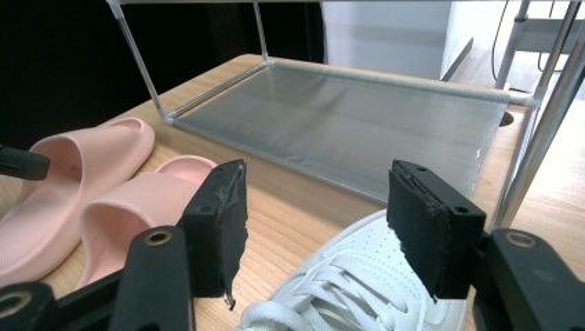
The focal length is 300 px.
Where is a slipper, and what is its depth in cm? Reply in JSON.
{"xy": [142, 204], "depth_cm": 22.9}
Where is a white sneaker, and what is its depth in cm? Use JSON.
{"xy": [353, 290], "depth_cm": 15.6}
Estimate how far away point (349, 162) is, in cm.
35.0
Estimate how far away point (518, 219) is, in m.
0.261
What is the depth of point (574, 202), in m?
0.267
